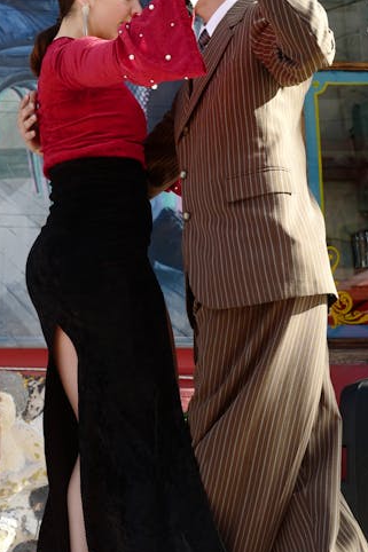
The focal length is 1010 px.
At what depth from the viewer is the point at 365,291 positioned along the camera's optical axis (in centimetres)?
463

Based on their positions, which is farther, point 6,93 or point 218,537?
point 6,93

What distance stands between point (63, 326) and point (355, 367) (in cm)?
189

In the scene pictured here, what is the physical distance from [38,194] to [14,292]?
404mm

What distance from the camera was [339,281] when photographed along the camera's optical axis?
4.64m

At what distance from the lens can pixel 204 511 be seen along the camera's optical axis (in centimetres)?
238

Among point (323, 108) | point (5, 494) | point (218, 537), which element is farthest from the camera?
point (323, 108)

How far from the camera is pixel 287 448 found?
2.36 m

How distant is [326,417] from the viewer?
2438 mm

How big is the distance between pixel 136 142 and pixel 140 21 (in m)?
0.44

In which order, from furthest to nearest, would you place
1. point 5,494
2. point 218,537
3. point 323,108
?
point 323,108 → point 5,494 → point 218,537

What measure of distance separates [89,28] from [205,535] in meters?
1.33

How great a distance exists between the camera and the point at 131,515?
2.38m

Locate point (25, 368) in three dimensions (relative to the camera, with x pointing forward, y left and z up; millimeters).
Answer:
(3716, 582, -339)

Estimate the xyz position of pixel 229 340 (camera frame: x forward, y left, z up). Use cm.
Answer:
(241, -11, -15)

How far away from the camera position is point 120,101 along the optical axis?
2.58 metres

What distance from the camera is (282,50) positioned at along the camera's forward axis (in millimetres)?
2331

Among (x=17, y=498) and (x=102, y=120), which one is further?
(x=17, y=498)

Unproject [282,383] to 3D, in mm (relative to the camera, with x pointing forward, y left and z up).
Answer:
(2359, -222, -243)

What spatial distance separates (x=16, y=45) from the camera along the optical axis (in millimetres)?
3989

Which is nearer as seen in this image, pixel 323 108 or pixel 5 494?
pixel 5 494

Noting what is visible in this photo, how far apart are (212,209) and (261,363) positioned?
15.2 inches

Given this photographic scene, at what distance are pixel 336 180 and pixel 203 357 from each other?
250cm
